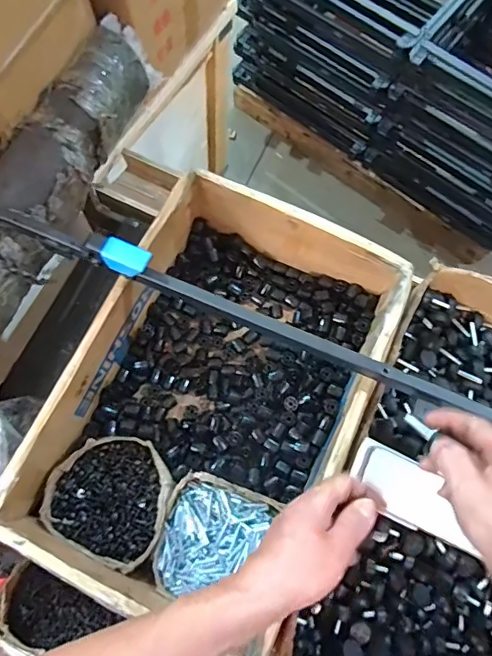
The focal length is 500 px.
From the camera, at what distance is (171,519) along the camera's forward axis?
0.655m

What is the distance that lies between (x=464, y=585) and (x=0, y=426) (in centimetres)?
62.8

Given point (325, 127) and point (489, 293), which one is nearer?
point (489, 293)

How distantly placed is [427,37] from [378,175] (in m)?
0.493

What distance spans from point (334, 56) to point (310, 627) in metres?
1.319

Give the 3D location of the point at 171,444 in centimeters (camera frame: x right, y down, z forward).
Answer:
(-10.8, 16.6, 72.0)

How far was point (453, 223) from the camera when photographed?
1.544 meters

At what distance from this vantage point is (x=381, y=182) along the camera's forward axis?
159.8cm

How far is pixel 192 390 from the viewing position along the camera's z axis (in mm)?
766

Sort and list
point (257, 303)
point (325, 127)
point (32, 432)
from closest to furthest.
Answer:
1. point (32, 432)
2. point (257, 303)
3. point (325, 127)

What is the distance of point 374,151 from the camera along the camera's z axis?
4.789ft

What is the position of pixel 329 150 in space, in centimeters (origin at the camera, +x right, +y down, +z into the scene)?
(27.2, -58.2, 160.3)

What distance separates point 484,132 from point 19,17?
3.489ft

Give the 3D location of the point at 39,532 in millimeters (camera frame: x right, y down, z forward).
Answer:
(-258, 254, 626)

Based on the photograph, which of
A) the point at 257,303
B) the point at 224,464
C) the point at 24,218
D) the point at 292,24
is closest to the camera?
the point at 24,218

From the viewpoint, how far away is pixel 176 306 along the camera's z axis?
79.4 cm

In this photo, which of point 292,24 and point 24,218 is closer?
point 24,218

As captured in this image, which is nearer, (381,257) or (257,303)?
(381,257)

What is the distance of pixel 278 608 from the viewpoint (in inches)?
16.16

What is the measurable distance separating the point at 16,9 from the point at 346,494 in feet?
2.199

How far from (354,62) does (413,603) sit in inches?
48.25

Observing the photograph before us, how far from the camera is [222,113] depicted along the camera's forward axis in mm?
1315

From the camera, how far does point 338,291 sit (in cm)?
78.3
